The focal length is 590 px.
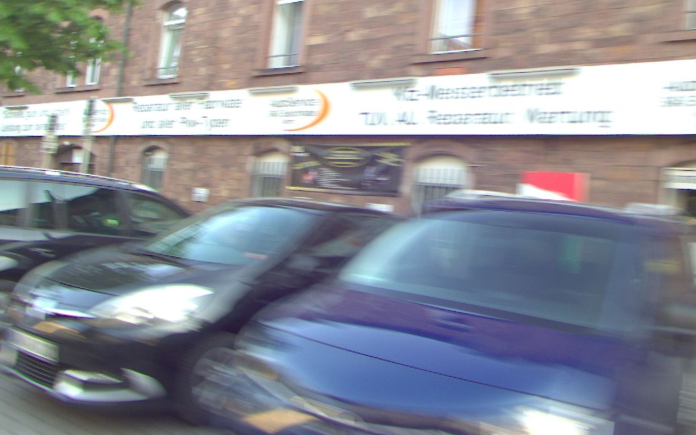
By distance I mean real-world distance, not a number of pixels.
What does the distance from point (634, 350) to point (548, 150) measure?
7.20 m

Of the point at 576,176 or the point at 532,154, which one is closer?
the point at 576,176

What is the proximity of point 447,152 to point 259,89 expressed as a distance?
499cm

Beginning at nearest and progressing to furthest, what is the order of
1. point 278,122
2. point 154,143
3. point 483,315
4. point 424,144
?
point 483,315 < point 424,144 < point 278,122 < point 154,143

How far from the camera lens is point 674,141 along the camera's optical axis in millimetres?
7966

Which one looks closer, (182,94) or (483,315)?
(483,315)

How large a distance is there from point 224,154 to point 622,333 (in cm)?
1275

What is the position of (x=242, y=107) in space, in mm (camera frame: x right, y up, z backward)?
(-2341, 2394, -13767)

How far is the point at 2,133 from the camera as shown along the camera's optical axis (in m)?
21.9

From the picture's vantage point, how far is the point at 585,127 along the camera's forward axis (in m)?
8.61

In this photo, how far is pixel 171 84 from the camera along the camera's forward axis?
15.9m

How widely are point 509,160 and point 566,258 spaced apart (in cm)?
391

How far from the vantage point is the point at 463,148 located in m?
10.2

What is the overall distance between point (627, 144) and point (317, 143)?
6.22 metres

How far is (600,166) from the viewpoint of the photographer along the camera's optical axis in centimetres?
862

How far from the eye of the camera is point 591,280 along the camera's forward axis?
14.8ft

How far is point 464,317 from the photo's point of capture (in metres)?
2.58

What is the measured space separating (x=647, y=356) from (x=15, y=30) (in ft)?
38.8

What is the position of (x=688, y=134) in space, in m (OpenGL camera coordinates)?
(4.67, 1.10, -7.69)

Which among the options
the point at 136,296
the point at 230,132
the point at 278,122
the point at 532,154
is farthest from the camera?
the point at 230,132

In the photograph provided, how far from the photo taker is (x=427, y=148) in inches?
419

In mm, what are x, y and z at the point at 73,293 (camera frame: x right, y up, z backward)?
(-1731, -475, -3943)

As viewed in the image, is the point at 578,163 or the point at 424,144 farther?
the point at 424,144
